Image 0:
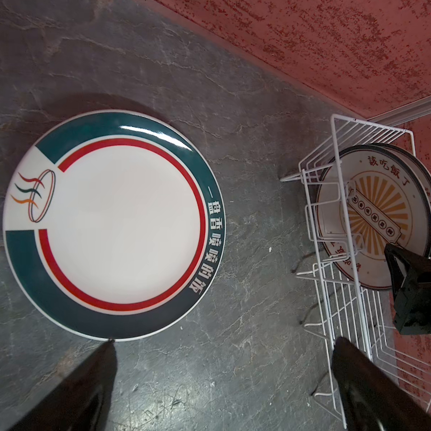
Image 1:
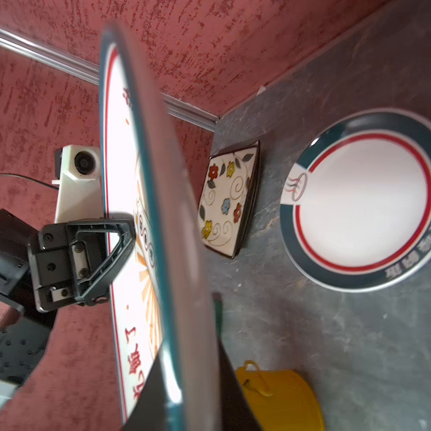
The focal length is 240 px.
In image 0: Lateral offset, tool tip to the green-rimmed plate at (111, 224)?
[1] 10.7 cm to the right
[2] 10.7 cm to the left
[2] 10.7 cm to the left
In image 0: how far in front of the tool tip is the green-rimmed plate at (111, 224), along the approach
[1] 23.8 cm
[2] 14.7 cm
[2] 14.7 cm
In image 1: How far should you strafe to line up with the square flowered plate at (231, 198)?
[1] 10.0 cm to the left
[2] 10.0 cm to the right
[2] 10.0 cm to the right
